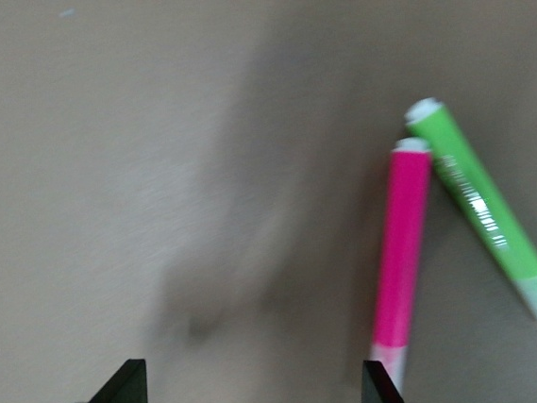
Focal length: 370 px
Viewed through the wrist-mounted camera, the pink marker at (404, 244) is displaced vertically from the gripper's boresight by 5.5 cm up.
The arm's lateral step to align the jaws with the pink marker at (404, 244) is 6.8 cm right.
The side-to-side move that centers the gripper on the lime-green marker at (488, 212) is 10.5 cm right.
